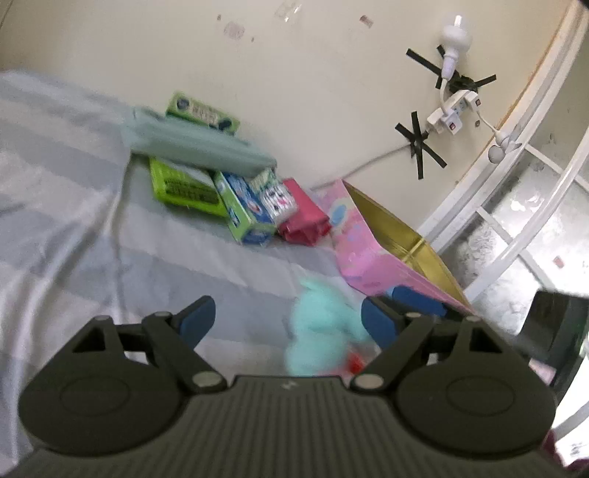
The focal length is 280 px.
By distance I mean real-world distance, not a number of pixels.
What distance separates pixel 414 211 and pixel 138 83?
29.04 inches

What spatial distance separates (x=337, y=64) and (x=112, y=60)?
0.415m

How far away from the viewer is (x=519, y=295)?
1.637 feet

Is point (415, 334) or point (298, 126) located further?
point (298, 126)

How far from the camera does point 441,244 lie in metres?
0.751

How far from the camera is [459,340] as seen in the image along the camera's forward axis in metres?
0.072

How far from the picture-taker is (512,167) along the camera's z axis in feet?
1.944

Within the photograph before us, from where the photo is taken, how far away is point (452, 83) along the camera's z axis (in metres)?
0.483

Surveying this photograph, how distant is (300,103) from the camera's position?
18.51 inches

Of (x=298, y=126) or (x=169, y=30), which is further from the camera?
(x=298, y=126)

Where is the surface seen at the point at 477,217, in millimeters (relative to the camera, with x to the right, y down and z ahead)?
(553, -67, 673)

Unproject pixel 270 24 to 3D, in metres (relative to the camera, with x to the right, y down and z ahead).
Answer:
(-0.036, -0.370, 0.358)

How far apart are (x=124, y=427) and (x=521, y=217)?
0.849 meters

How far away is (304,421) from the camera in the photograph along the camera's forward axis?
0.047 m

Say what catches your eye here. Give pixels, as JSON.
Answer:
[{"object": "striped bedsheet", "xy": [74, 221]}, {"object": "turquoise plush toy", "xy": [320, 327]}]

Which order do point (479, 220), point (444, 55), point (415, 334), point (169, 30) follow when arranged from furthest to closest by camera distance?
point (479, 220), point (444, 55), point (169, 30), point (415, 334)

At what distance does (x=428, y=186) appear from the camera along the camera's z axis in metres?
0.673

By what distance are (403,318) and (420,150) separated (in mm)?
611
